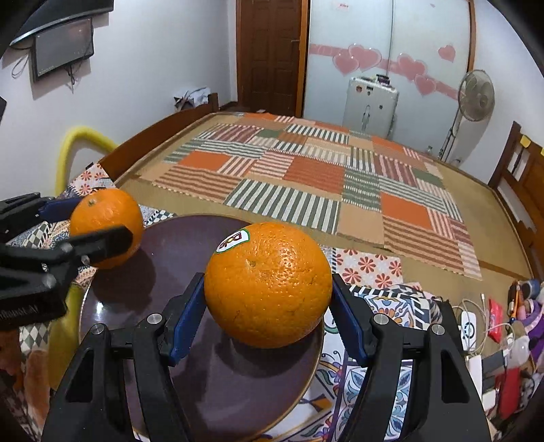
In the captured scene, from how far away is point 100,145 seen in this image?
3.120 ft

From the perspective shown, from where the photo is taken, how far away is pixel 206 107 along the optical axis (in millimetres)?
1045

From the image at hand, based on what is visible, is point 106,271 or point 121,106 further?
point 121,106

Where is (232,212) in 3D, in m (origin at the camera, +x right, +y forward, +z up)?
(-0.081, 0.511, 0.032)

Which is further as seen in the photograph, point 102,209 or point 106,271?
point 106,271

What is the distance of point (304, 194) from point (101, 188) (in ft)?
1.998

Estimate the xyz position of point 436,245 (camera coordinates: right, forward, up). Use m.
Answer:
(0.471, 0.437, -0.055)

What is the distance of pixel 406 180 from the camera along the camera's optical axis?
25.62 inches

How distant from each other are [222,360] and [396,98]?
5.477ft

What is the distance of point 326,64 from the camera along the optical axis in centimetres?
134.2

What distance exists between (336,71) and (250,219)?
1.674m

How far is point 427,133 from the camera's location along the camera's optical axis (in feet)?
4.406

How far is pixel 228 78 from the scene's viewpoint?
7.060 ft

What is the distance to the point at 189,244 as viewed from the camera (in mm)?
182

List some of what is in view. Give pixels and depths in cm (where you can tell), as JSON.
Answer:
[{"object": "standing fan", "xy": [474, 97]}, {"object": "striped patchwork mat", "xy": [316, 177], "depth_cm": 62.7}]

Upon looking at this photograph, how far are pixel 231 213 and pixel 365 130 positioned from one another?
132.5 centimetres

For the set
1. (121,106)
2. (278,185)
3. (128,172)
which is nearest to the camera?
(278,185)

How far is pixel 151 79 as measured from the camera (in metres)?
1.146
